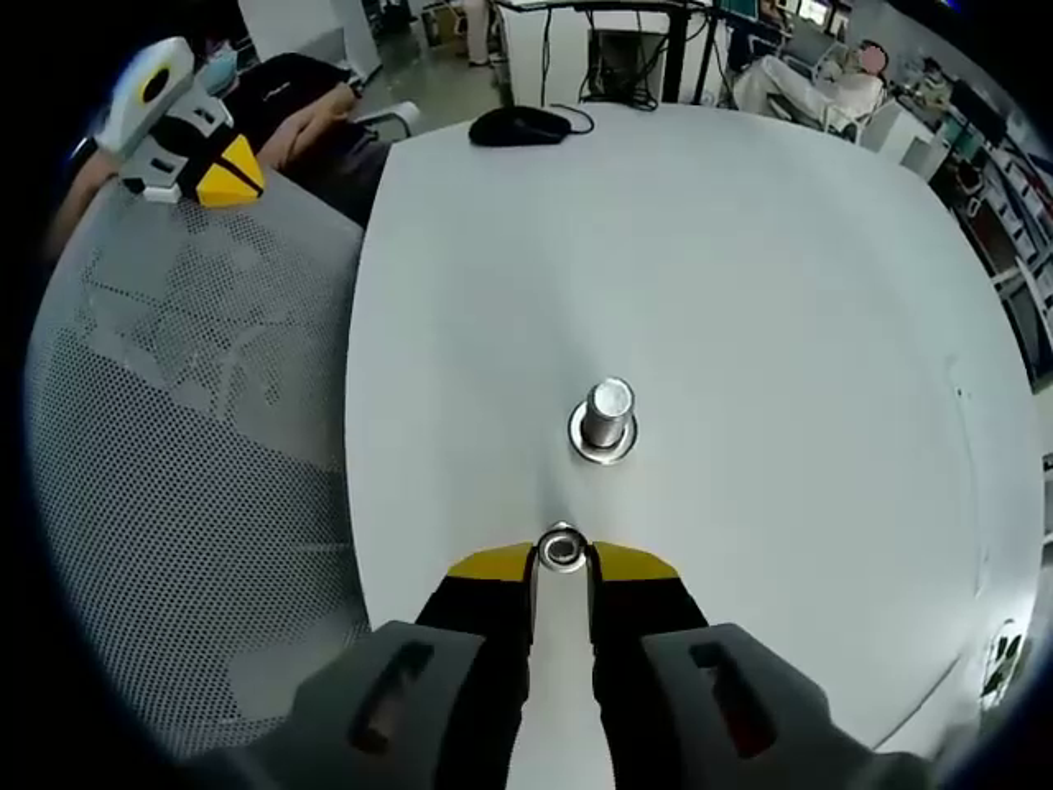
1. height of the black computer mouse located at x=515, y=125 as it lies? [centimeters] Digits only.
3.2
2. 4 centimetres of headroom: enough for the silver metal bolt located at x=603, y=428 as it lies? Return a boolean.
False
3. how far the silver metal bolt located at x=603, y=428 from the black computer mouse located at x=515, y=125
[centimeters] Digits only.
33.6
